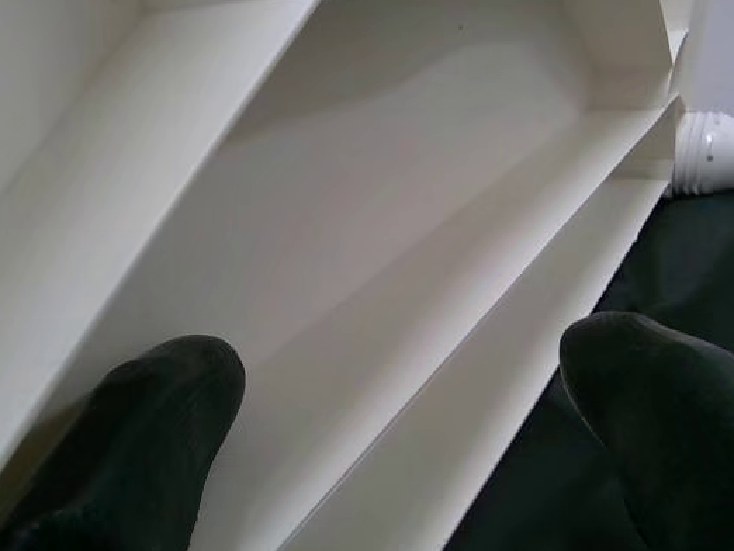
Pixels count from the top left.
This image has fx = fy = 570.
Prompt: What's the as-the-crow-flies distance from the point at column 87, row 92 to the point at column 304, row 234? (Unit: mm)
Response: Around 51 mm.

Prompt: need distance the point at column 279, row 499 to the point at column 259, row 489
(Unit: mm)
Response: Around 4 mm.

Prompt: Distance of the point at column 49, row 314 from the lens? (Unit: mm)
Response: Around 66 mm.

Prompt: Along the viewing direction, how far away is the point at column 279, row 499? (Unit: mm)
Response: Around 103 mm.

